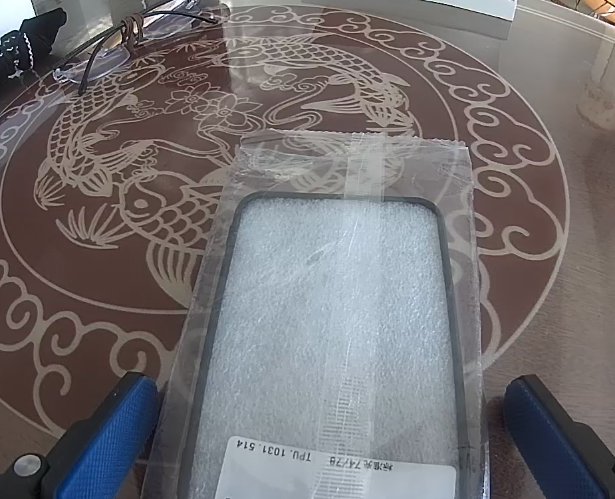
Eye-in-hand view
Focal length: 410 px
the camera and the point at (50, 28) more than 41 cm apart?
No.
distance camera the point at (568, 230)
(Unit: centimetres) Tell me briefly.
The point at (568, 230) has a depth from the camera of 14.6 cm.
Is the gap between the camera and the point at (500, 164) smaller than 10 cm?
No.
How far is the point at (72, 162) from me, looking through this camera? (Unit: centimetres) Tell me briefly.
From the lens, the point at (72, 162) is about 18.7 cm away.
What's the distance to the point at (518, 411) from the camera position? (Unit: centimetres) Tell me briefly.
The point at (518, 411) appears at a camera distance of 9.4 cm.
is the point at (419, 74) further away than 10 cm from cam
Yes.
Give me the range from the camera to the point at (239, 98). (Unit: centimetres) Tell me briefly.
The camera is separated from the point at (239, 98) by 20.9 cm.
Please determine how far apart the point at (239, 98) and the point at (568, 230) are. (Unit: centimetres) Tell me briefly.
Going straight from the point at (239, 98) to the point at (568, 230) covers 17.5 cm.
